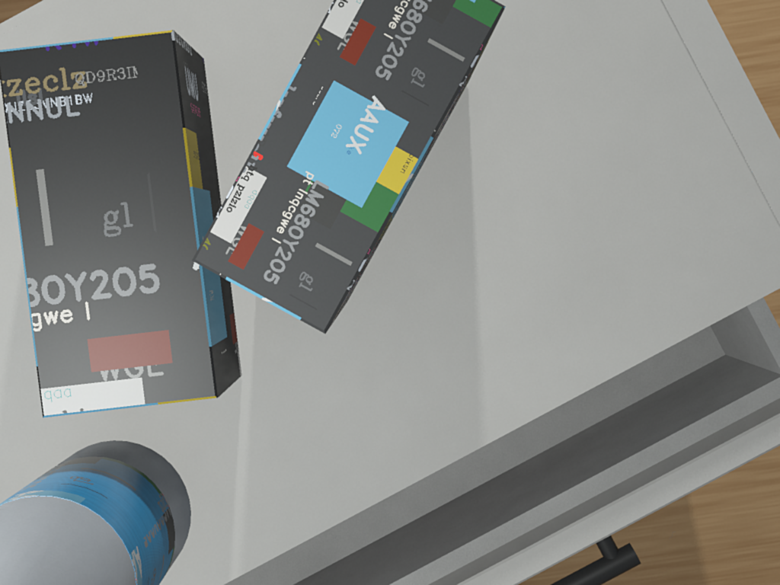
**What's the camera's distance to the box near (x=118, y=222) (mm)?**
459 mm.

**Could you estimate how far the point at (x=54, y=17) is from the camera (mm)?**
The point at (x=54, y=17) sits about 531 mm away.

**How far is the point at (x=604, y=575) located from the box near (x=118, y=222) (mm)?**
roughly 292 mm

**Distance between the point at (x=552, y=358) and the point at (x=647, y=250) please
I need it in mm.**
About 57 mm, straight-line.

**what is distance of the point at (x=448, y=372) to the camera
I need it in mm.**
Roughly 536 mm.

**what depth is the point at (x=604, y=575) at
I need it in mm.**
The camera is 616 mm from the point at (x=604, y=575).

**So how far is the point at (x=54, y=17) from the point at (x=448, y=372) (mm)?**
Just about 211 mm.

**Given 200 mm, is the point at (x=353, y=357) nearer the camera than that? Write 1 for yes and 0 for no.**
0

